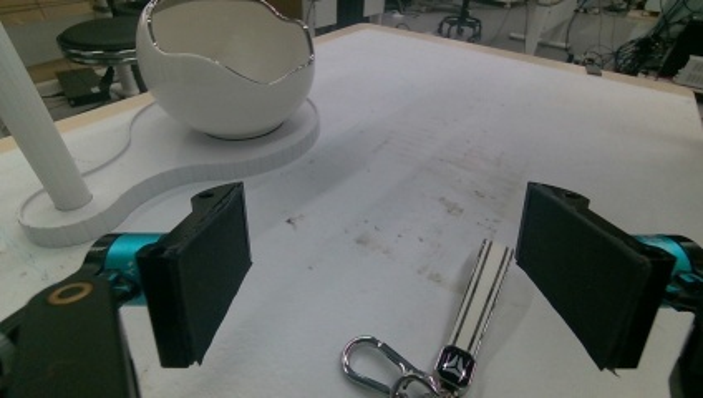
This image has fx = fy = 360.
Estimate how far from the lens the spot at (670, 174) is. (in cm) Leave out the unit. 31.5
Depth check: which is nearer the camera, the spot at (199, 40) or the spot at (539, 231)? spot at (539, 231)
What distance is the spot at (52, 75) from the camera at in cm? Leave out the unit. 188.8
What is the depth value of the spot at (622, 156) in cm? Leave out the unit. 33.6
